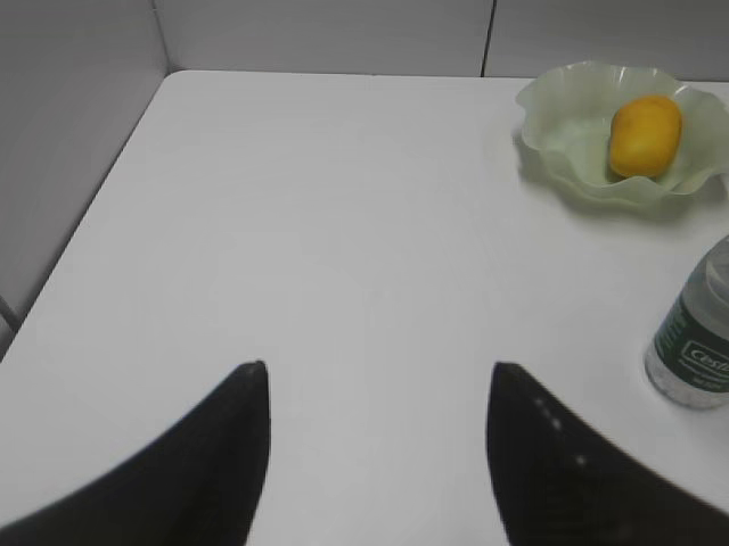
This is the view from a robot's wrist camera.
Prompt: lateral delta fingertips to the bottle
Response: 20.0 centimeters to the right to line up with the bottle.

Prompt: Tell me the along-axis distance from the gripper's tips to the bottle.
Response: About 21.2 centimeters.

